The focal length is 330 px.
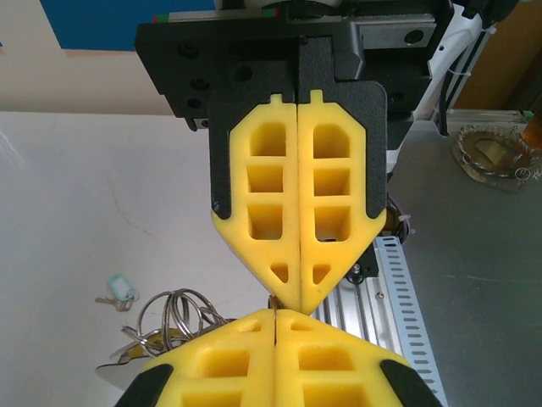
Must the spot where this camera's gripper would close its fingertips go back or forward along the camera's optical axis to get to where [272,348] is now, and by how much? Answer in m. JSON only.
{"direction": "back", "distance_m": 0.024}

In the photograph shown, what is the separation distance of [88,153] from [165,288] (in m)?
0.34

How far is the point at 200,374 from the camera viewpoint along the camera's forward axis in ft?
0.21

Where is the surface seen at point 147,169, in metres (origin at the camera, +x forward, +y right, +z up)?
(0.622, -0.231, 0.063)

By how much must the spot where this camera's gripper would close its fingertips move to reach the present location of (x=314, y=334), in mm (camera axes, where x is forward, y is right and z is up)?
(-18, 8, 5)

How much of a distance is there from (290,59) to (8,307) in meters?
0.53

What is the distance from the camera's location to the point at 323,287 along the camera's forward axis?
0.10m

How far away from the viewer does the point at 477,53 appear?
2.019 feet

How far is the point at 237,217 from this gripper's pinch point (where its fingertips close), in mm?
33

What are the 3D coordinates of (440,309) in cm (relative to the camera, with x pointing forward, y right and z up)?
(46.7, 23.9, -15.0)

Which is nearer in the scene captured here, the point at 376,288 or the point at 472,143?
the point at 376,288

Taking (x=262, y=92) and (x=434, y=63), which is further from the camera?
(x=434, y=63)

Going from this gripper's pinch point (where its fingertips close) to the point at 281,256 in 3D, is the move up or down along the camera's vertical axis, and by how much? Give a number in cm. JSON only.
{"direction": "up", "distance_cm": 1.9}

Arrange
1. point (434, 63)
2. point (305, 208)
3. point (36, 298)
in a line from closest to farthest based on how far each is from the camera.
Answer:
point (305, 208) → point (434, 63) → point (36, 298)

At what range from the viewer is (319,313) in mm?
462

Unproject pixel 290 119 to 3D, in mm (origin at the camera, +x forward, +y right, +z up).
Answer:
(98, 6, 25)

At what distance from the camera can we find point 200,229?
0.54m

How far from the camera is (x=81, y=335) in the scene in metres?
0.43

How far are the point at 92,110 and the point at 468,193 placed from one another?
31.88 inches

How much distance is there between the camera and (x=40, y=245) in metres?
0.51

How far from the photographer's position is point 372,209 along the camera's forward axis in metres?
0.10

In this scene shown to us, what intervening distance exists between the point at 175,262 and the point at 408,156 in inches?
19.27

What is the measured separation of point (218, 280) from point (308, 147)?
417mm

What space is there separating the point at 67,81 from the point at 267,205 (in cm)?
78.9

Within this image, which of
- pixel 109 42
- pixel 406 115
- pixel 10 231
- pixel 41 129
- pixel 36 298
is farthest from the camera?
pixel 41 129

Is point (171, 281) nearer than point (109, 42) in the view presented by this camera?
Yes

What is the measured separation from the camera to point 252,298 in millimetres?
468
